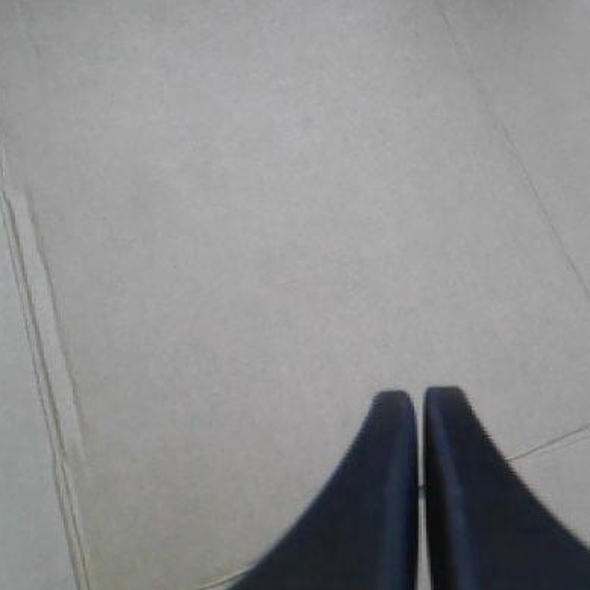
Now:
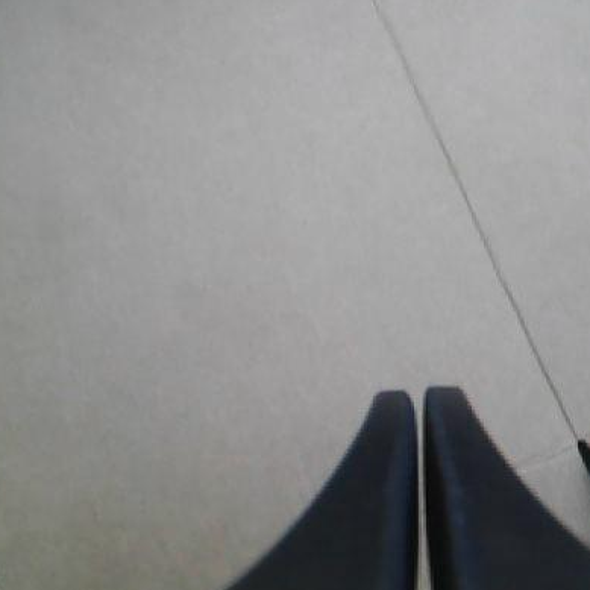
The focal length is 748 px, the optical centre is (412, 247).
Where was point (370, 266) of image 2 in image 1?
[439, 238]
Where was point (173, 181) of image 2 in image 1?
[254, 158]
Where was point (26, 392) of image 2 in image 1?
[114, 344]
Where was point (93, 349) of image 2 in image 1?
[177, 307]
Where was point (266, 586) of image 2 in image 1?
on the gripper
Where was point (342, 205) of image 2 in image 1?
[410, 183]
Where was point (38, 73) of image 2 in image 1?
[133, 63]
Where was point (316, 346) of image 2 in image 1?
[387, 310]
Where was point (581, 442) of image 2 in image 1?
out of view
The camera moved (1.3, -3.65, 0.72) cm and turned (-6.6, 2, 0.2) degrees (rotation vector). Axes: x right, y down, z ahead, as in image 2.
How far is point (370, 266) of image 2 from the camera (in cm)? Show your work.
In image 1: (439, 238)
Lens distortion: small
Without the rotation = (439, 238) rotated by (6.6, -2, -0.2) degrees = (413, 151)
Disparity in y = 151 - 266 = -115 px
Pixels from centre = 151 - 247 = -96 px
Depth = (focal length · move down - pixels from centre · move ahead) / disparity = (748 · (-3.65) - (-96) · 0.72) / (-115) = (-2730.2 - (-69.12)) / (-115) = -2661.08 / (-115) = 23.1 cm
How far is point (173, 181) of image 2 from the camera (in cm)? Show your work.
In image 1: (254, 158)
Lens distortion: small
Without the rotation = (254, 158) rotated by (6.6, -2, -0.2) degrees = (222, 69)
Disparity in y = 69 - 181 = -112 px
Pixels from centre = 69 - 247 = -178 px
Depth = (focal length · move down - pixels from centre · move ahead) / disparity = (748 · (-3.65) - (-178) · 0.72) / (-112) = (-2730.2 - (-128.16)) / (-112) = -2602.04 / (-112) = 23.2 cm
